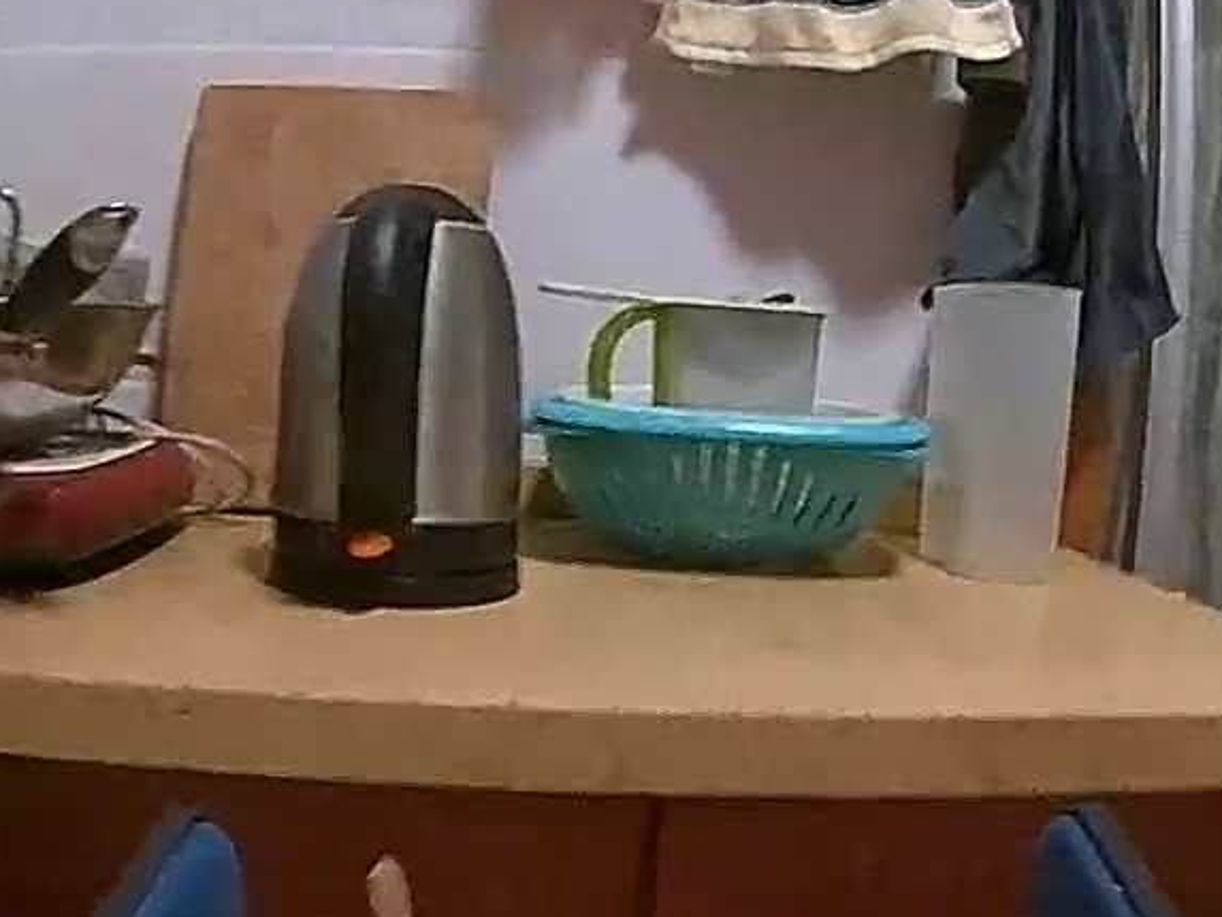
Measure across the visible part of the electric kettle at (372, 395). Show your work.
True span ~ 13.7 cm
Endpoints: (280, 393), (521, 399)
Apparent span = sqrt((521 - 280)**2 + (399 - 393)**2) = 241 px
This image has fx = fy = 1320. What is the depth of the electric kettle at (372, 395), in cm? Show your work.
Distance from the camera = focal length * true span / apparent span = 1320 * 13.7 / 241 = 75.0 cm
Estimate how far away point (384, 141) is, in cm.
104.7
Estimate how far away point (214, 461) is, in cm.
99.3
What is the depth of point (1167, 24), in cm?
121.7
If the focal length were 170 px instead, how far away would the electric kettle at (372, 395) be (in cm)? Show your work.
Distance from the camera = focal length * true span / apparent span = 170 * 13.7 / 241 = 9.7 cm
